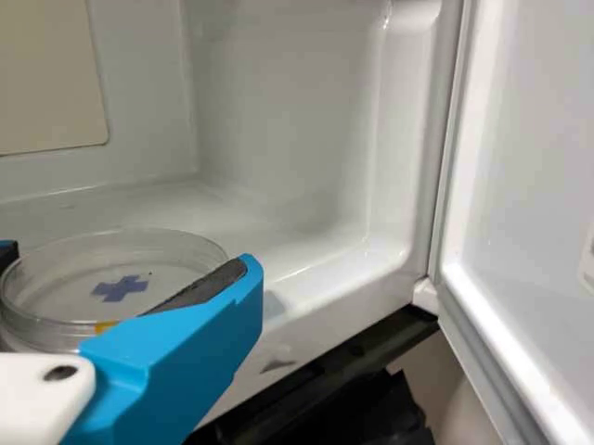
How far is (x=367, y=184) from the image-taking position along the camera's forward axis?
0.923 ft

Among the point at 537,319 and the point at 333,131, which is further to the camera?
the point at 333,131

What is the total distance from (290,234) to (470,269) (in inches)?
5.26

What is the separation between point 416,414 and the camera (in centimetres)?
25.6

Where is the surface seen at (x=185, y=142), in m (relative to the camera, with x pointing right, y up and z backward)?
(-0.111, 0.080, -0.419)

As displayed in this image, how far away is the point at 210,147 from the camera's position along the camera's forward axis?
41.0cm

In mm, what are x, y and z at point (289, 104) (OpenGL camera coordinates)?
(-6, 90, -318)

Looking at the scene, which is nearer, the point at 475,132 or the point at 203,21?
the point at 475,132

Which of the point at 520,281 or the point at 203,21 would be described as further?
the point at 203,21

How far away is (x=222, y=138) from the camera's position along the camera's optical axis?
39.3cm

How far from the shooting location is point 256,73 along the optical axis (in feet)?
1.105

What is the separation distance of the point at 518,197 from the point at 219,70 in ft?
0.910

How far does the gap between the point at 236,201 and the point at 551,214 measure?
261 mm

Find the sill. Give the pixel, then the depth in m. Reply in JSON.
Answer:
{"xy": [327, 332], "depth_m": 0.233}

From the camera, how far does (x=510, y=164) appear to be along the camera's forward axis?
19.3cm

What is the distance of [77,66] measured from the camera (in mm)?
340

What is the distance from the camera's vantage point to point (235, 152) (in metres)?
0.383

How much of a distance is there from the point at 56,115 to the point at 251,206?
173mm
